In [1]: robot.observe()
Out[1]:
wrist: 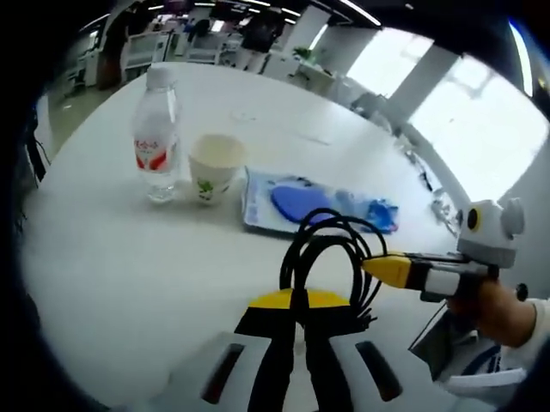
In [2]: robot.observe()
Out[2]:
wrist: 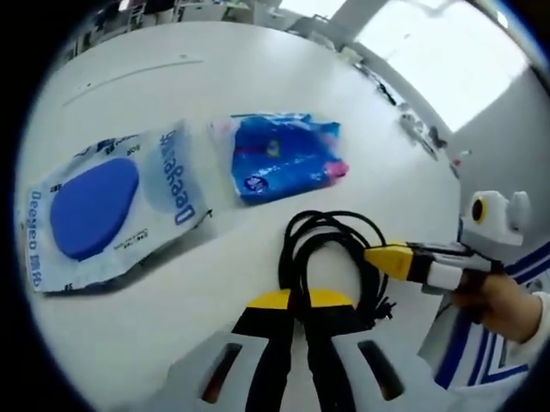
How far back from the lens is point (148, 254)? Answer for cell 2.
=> 8.4 cm
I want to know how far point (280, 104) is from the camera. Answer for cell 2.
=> 22.9 cm
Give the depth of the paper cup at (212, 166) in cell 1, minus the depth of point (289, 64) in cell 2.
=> -14.8 cm
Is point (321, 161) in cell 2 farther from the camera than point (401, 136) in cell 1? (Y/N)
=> N
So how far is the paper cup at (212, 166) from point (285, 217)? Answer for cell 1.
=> 14.0 cm
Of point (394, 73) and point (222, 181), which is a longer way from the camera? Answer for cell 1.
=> point (394, 73)
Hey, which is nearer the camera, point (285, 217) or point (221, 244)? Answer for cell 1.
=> point (221, 244)
